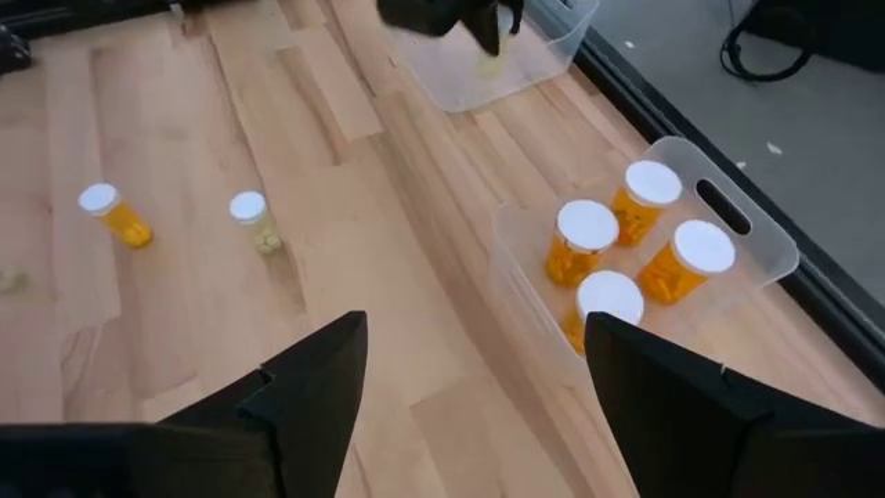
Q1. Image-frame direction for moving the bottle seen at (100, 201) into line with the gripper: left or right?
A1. right

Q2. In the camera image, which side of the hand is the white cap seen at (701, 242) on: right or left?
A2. right

